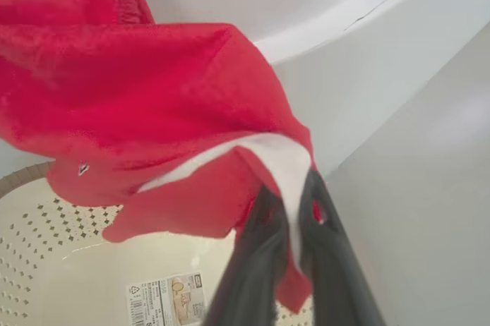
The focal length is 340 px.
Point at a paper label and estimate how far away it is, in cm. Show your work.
Pixel: (166, 301)
Opposite edges: (128, 312), (204, 297)
Apparent size = sqrt((204 - 128)^2 + (312 - 297)^2) = 77 px
True size: about 7.8 cm
Distance from the camera = focal length * true size / apparent size = 340 * 7.8 / 77 = 34.4 cm
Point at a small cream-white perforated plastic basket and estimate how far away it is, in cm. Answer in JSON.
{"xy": [46, 278], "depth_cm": 33.3}
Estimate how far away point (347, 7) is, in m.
0.227
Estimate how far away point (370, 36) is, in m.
0.238
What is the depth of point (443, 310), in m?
0.482
